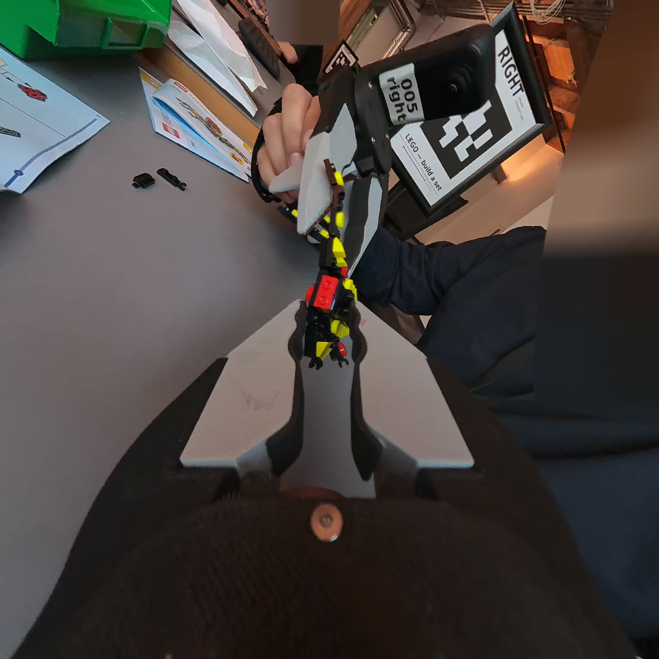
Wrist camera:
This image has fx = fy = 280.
Q1. depth from camera for point (69, 92)
A rough figure will do. Reply in plain English.
A1. The depth is 8 in.

Q2. Give me the depth of point (316, 248). A rough figure will do. Reply in plain English.
A2. Its depth is about 15 in.

Q3. Looking at this photo, is point (494, 185) or point (438, 123) farther from where the picture was taken? Reply in plain English.
A3. Probably point (494, 185).

Q4. Which one's nearer, point (339, 485) or point (67, 488)? Reply in plain English.
A4. point (67, 488)

Q5. what is distance of point (449, 404) to the camera
A rough figure will do. Reply in plain English.
A5. Maybe 3 in.

Q6. How far off is point (339, 485) from point (449, 404)? A rough figure will do. Reply in plain English.
A6. That's roughly 5 in.

